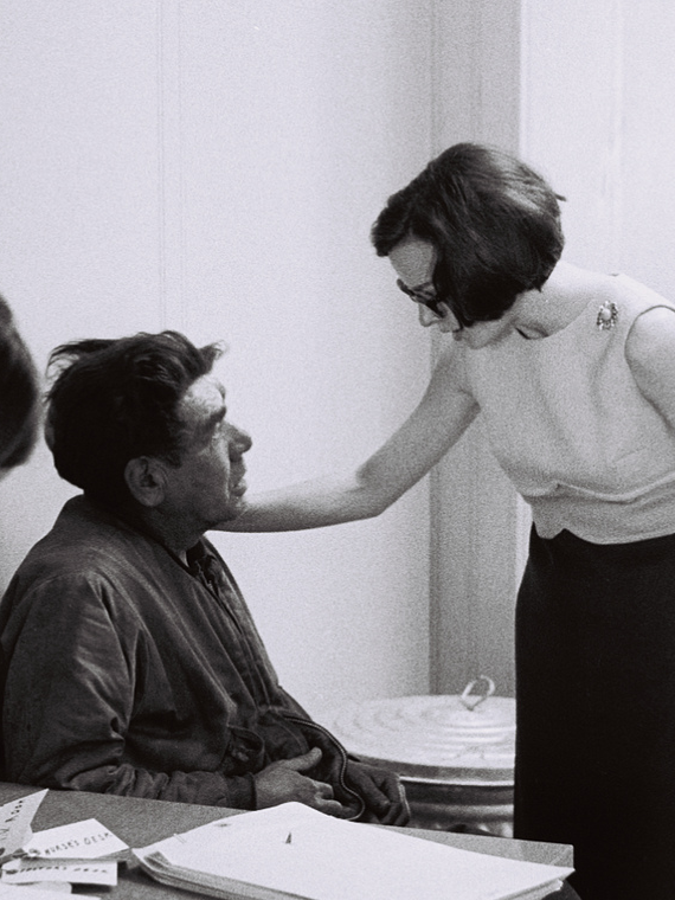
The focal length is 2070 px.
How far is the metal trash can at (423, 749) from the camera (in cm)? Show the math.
Opposite edges: (318, 717), (516, 717)
Physical size ~ 32.5 cm
Size in the image = 516 - 318 = 198 px
Depth = focal length * physical size / size in the image = 2070 * 32.5 / 198 = 339.8 cm
